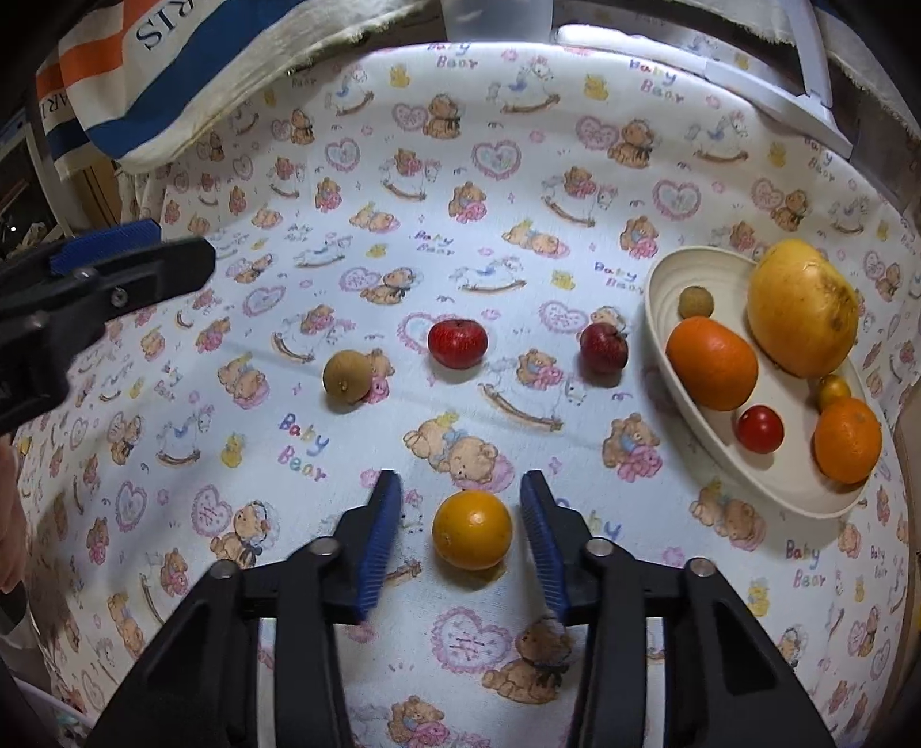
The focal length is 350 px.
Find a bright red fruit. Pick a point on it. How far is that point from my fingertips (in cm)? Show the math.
Where the fingertips would meet: pixel (463, 485), depth ~ 12.9 cm
Bright red fruit: pixel (457, 343), depth ~ 15.8 cm
Ahead = object depth - fingertip depth = 15.8 - 12.9 = 2.9 cm
Right of the fingertips ~ -0.3 cm
Down from the fingertips ~ -5.6 cm
Total distance = sqrt(ahead**2 + right**2 + down**2) = sqrt(2.9**2 + (-0.3)**2 + (-5.6)**2) = 6.3 cm
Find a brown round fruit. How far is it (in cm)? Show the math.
Pixel: (346, 374)
Edge pixels: (348, 350), (348, 405)
Size in pixels = 405 - 350 = 55 px
Physical size ~ 2.6 cm
Depth = focal length * physical size / size in pixels = 350 * 2.6 / 55 = 16.5 cm
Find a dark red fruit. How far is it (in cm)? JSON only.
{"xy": [604, 346], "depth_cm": 15.3}
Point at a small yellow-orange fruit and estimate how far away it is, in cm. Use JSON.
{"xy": [472, 529], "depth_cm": 10.6}
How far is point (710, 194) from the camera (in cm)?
17.1
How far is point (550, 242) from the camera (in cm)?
23.2
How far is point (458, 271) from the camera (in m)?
0.217
